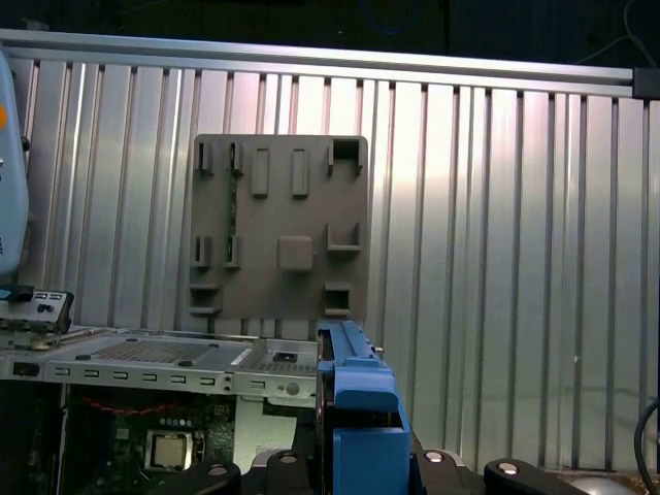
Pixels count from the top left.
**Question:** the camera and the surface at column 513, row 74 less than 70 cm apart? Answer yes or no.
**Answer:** Yes

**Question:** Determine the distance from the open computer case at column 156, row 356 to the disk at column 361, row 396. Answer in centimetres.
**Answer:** Somewhere around 28.4 cm.

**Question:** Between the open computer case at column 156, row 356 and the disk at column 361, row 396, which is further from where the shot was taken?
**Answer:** The open computer case sits farther back.

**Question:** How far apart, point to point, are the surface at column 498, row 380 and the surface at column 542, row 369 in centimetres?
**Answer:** Just about 5.5 cm.

